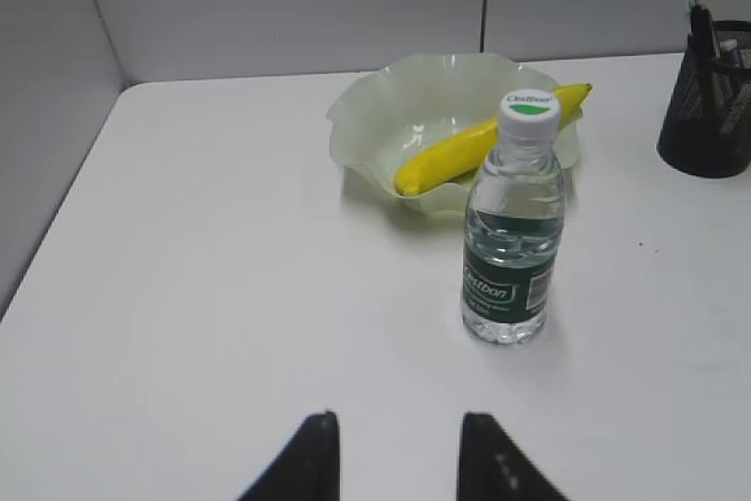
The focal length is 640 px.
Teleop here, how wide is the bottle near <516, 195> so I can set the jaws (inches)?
2.2 inches

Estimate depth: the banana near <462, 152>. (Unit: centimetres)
53.8 centimetres

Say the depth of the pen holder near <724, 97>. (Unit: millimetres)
502 millimetres

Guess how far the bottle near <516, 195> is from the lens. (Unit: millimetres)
349 millimetres

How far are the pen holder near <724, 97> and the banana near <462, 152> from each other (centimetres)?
20.5 centimetres

